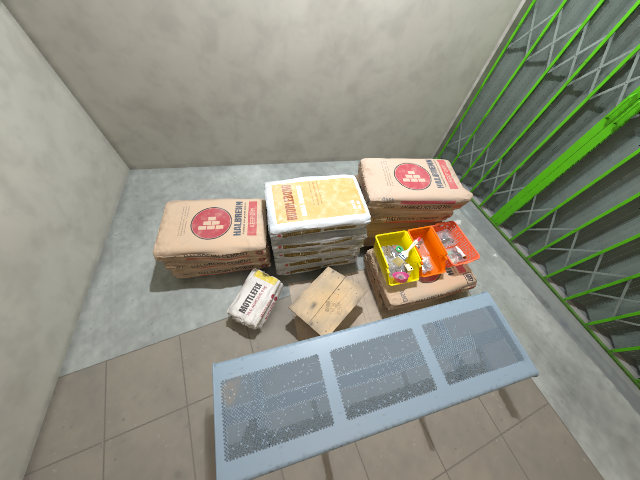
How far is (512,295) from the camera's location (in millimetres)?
1865

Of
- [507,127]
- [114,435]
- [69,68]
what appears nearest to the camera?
[114,435]

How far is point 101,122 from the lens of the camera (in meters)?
1.826

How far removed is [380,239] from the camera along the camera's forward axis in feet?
5.277

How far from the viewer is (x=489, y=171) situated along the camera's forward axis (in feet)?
6.909

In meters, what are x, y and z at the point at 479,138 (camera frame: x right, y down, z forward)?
(1.419, -0.903, 2.172)

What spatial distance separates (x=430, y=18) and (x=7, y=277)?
9.086 feet

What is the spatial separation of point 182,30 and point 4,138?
107.9cm

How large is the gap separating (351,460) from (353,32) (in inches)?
99.59

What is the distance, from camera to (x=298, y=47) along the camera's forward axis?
1.609m

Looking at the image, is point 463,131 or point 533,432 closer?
point 533,432

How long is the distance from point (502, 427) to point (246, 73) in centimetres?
275.4

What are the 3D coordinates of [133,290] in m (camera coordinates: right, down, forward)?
(-1.266, 0.343, 1.658)

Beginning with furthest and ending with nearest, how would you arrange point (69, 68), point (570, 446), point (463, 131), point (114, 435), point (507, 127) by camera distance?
point (463, 131) > point (507, 127) > point (69, 68) > point (570, 446) > point (114, 435)

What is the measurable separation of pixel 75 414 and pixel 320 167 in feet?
7.823

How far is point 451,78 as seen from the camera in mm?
1937

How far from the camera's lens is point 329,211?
1.448 m

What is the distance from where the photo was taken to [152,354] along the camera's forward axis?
4.825 feet

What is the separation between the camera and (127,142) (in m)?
1.989

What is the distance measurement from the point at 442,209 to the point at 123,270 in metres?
2.235

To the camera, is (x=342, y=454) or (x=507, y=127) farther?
(x=507, y=127)

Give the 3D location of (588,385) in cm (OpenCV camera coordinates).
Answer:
(173.3, 93.9, 157.6)

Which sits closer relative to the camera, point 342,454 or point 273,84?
point 342,454
